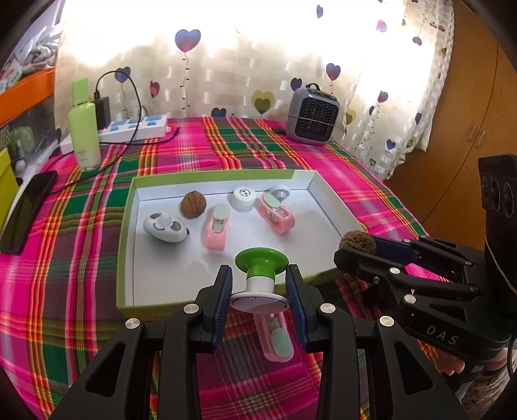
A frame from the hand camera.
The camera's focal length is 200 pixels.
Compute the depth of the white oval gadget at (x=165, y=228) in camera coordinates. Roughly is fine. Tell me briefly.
Estimated at 7in.
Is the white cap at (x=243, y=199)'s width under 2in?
Yep.
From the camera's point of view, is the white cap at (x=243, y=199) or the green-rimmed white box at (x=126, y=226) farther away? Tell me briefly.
The white cap, I'd say.
